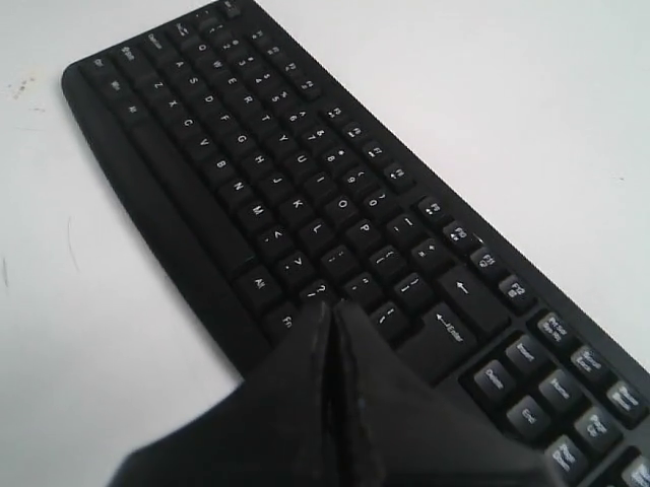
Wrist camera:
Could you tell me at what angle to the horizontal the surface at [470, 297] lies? approximately 4 degrees
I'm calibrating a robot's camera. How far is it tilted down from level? approximately 60 degrees
